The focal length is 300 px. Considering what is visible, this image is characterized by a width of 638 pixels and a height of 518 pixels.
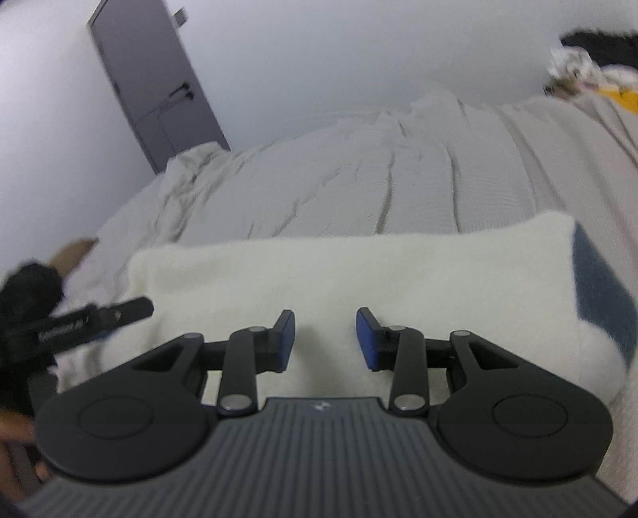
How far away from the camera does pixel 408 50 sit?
0.856 meters

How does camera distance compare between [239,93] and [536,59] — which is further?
[239,93]

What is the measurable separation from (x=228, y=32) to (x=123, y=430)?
1.517 meters

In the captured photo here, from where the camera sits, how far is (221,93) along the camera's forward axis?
1.281 m

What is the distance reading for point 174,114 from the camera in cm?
150.3

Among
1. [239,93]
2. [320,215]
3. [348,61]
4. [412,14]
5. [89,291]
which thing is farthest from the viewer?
[239,93]

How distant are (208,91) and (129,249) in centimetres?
108.3

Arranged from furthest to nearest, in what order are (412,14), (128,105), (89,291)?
(128,105), (412,14), (89,291)

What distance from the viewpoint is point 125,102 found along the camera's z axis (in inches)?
62.64

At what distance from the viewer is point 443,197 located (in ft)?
1.119

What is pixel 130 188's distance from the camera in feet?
5.821

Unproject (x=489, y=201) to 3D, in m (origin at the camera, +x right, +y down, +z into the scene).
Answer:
(0.200, -0.065, 0.312)

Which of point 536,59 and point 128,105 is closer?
point 536,59

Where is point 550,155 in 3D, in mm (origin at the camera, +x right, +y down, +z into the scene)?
(339, -147, 326)

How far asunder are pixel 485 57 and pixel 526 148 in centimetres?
69.6

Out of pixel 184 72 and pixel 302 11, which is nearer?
pixel 302 11

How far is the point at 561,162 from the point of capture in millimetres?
306

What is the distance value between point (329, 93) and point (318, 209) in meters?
0.880

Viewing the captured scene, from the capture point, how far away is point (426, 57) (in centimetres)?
84.9

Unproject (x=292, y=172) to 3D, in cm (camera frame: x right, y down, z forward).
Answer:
(-6.1, -16.8, 58.8)

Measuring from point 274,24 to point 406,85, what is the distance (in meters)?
0.613

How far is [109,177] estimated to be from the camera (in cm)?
162.7

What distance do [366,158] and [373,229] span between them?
9.01 inches
